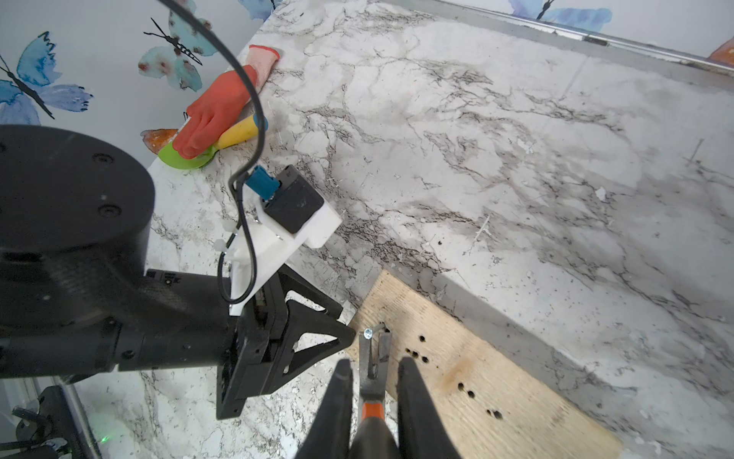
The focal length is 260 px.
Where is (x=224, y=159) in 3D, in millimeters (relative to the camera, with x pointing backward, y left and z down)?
(-409, 231, -101)

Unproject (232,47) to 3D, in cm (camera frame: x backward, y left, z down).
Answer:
(-51.5, 27.4, -33.8)

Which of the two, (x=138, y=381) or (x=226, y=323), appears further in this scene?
(x=138, y=381)

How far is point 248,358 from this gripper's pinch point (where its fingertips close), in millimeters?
94

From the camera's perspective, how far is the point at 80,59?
1.248 ft

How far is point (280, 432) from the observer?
0.268m

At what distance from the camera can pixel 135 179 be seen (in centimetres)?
10.8

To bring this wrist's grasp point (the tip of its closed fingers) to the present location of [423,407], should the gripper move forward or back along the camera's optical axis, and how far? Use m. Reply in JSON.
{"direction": "back", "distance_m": 0.026}

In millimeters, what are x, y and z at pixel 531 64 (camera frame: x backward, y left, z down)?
(-312, -198, -185)

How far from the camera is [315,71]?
410 mm

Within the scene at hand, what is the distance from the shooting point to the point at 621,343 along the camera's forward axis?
21.5cm

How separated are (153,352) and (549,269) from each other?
0.308 metres

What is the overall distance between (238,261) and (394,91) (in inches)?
11.73

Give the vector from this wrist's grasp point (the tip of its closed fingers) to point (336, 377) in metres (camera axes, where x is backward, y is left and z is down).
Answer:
(0.013, 0.011, -0.006)

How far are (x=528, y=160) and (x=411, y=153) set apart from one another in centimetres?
12.7

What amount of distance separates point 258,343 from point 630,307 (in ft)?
0.976

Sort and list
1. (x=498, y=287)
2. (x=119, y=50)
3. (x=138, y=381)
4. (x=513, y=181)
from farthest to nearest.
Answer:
(x=119, y=50) > (x=138, y=381) > (x=513, y=181) > (x=498, y=287)

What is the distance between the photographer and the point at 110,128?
44.2 cm

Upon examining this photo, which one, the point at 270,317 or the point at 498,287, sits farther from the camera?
the point at 498,287

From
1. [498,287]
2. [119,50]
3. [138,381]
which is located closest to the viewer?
[498,287]

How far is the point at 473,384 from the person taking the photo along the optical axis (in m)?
0.201

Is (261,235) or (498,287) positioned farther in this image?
(498,287)

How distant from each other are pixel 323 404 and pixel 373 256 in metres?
0.223

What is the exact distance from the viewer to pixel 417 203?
0.981ft

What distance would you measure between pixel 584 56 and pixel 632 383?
31.9 centimetres

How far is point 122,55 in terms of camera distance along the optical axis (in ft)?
1.344

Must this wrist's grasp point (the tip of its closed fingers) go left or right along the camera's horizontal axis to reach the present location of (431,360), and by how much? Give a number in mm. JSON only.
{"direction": "right", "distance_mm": 52}
